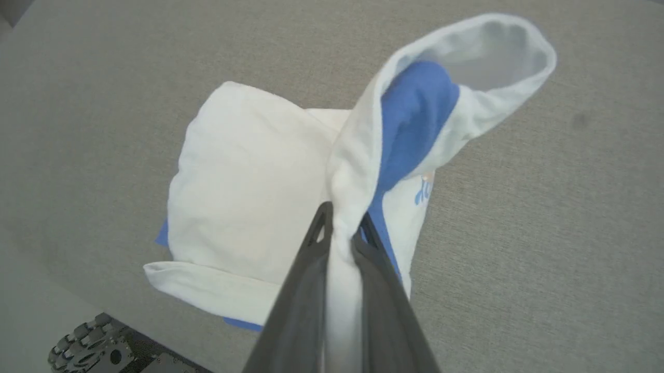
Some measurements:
Query: Guess how far point x=289, y=188 is from the lens.
Result: It's roughly 8.4 inches from the lens.
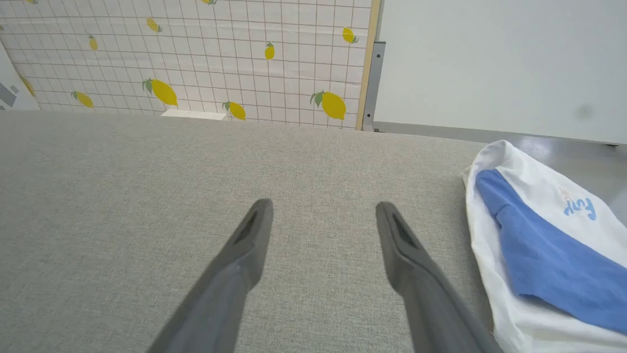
Query: Guess how far point x=428, y=320 is from the lens.
Result: It's roughly 2.5 inches from the lens.
